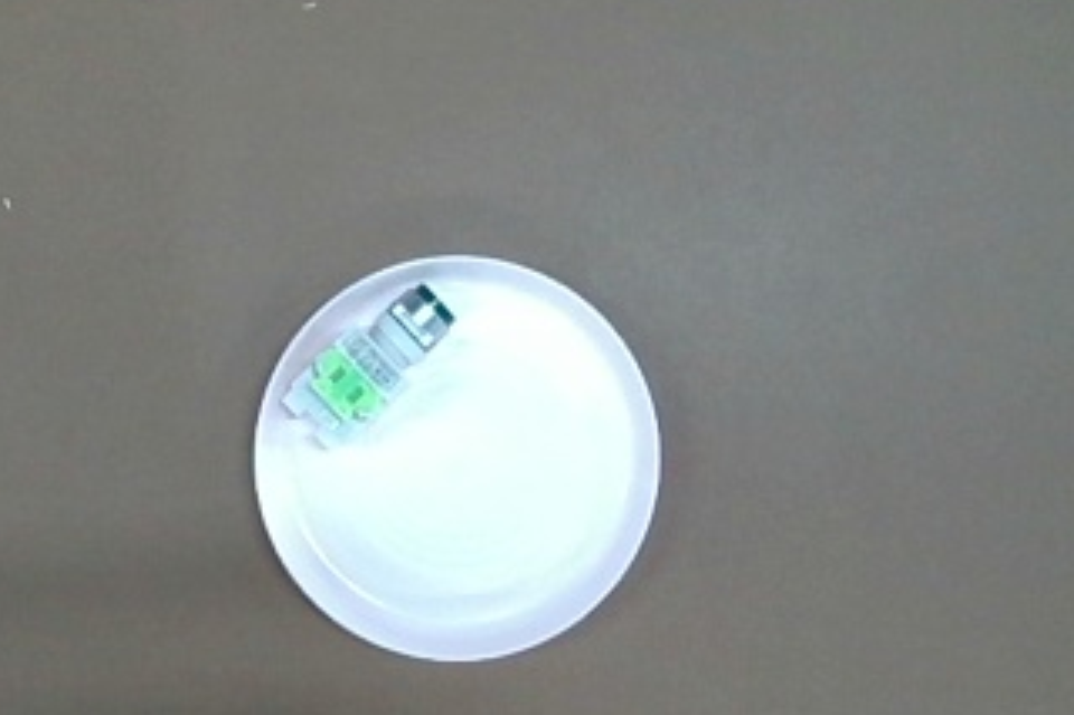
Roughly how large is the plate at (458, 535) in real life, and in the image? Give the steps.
True span ≈ 18.5 cm
Edges: (458, 256), (458, 659)
Span in pixels = 659 - 256 = 403 px
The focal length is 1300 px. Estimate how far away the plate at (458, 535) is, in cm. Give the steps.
Distance from the camera = focal length × true span / span in pixels = 1300 × 18.5 / 403 = 59.7 cm
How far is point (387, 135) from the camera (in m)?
0.600
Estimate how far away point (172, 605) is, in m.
0.618
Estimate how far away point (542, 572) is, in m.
0.608
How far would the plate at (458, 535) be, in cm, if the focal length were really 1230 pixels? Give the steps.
Distance from the camera = focal length × true span / span in pixels = 1230 × 18.5 / 403 = 56.5 cm
